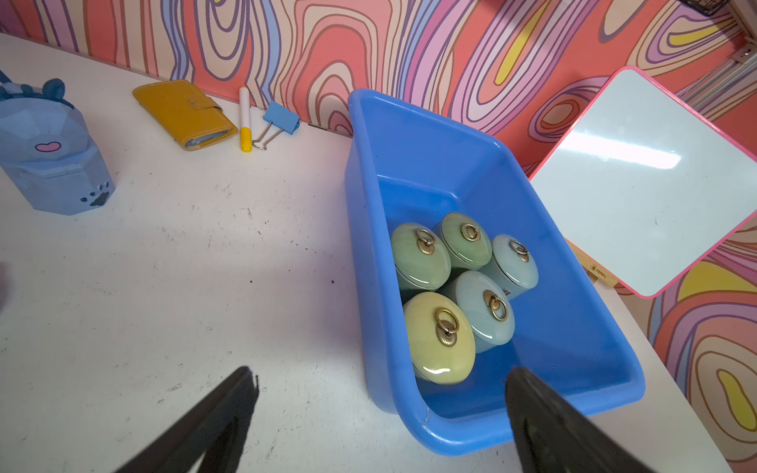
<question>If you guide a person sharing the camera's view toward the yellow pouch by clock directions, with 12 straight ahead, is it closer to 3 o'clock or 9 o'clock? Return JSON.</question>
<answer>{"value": "9 o'clock"}</answer>
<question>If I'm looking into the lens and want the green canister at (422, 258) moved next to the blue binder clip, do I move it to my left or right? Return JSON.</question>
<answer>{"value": "right"}</answer>
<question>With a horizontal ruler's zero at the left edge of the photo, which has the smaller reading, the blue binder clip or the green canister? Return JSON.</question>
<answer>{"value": "the blue binder clip"}</answer>
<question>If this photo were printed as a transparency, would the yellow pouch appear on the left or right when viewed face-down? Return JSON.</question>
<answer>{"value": "right"}</answer>
